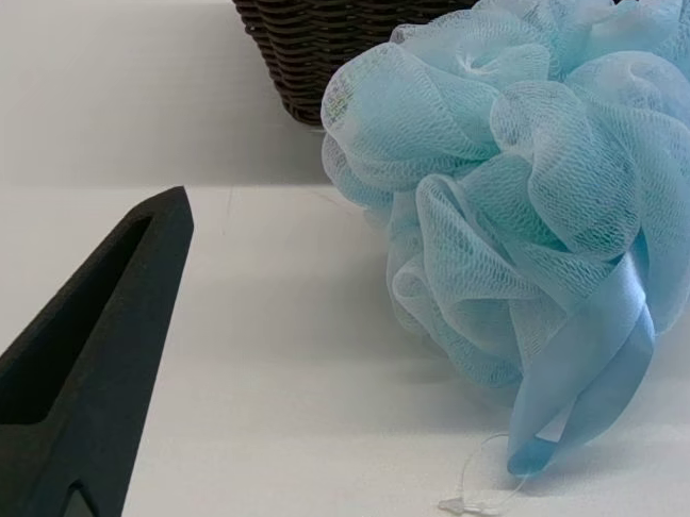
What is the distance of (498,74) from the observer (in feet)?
0.658

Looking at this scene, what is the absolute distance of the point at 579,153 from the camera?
0.604 ft

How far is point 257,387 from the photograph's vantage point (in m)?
0.247

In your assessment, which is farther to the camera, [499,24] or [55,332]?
[499,24]

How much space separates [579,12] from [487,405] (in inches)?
5.29

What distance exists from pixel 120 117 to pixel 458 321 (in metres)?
0.254

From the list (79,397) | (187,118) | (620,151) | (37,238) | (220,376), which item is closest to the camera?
(79,397)

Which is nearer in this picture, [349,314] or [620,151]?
[620,151]

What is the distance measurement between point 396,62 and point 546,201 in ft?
0.212

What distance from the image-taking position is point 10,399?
0.270 feet

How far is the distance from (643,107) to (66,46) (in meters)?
0.388

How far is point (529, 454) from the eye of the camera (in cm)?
21.1

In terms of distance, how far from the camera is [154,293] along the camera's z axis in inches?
4.07

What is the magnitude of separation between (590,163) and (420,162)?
0.166 ft

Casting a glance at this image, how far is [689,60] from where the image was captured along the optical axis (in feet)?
0.649

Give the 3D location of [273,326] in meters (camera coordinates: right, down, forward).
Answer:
(-0.027, 0.026, 0.267)

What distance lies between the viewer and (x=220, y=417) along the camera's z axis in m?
0.239

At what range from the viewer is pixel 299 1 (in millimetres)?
308

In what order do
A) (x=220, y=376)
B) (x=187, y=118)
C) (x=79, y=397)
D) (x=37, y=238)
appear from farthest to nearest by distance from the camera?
(x=187, y=118) → (x=37, y=238) → (x=220, y=376) → (x=79, y=397)

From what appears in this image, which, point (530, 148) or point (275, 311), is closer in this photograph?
point (530, 148)

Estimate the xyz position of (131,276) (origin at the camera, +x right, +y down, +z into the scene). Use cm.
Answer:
(-2.9, 0.2, 9.8)

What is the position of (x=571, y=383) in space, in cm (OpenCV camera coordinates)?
(6.8, 3.8, 20.3)
